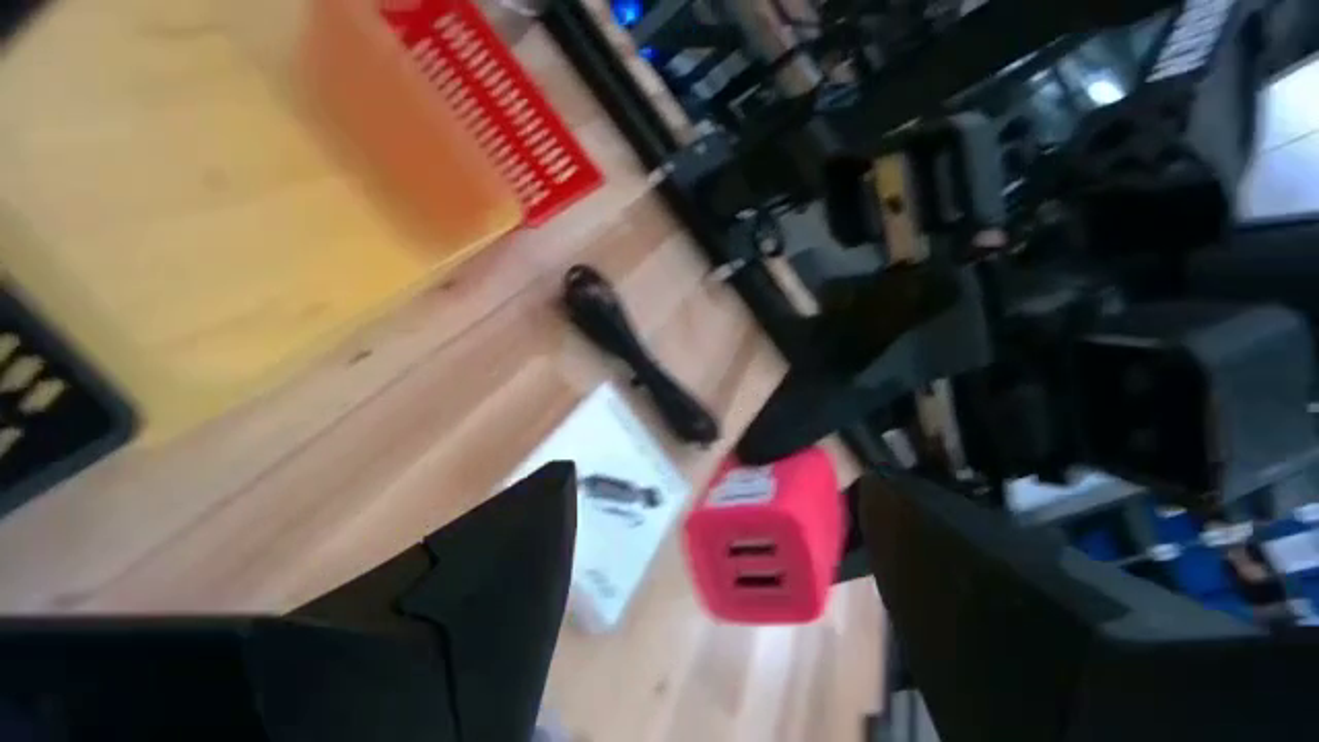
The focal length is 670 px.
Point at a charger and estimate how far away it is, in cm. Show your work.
Position in the image: (763, 541)
Edges: (765, 466), (765, 623)
Apparent span = 623 - 466 = 157 px
True span ≈ 3.8 cm
Distance = focal length × true span / apparent span = 670 × 3.8 / 157 = 16.2 cm
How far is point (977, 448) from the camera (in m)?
0.220
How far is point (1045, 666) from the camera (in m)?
0.063
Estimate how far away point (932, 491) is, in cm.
9.2
